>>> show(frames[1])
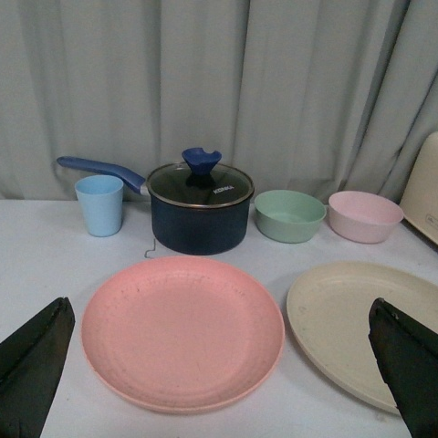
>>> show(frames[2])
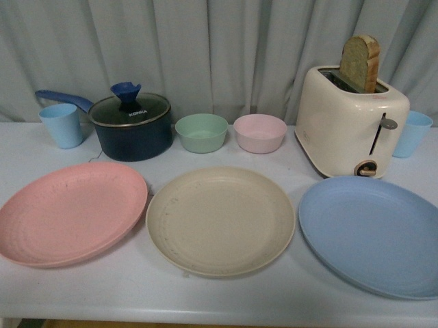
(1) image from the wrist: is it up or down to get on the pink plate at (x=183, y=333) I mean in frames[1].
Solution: down
